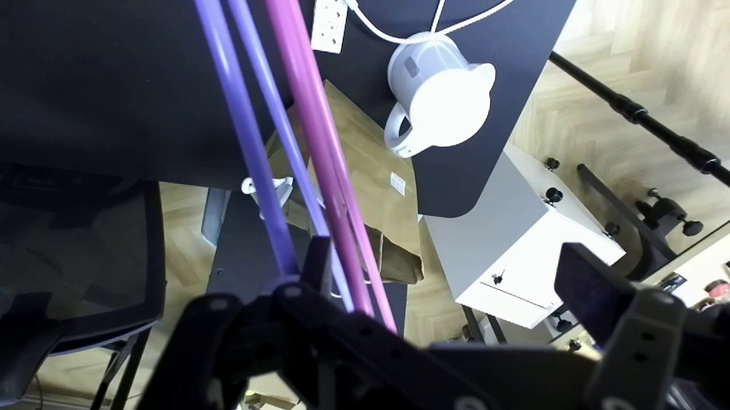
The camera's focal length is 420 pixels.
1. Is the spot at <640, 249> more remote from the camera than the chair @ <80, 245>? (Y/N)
Y
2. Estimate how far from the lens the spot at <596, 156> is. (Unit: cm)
The spot at <596, 156> sits about 188.4 cm away.
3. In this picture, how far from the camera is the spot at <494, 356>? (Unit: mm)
Maybe 94 mm.
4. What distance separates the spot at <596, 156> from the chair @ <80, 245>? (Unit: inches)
Somewhere around 76.5 in.
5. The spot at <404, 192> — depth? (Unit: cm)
Depth: 72.6 cm.
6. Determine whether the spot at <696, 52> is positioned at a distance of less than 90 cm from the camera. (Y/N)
N
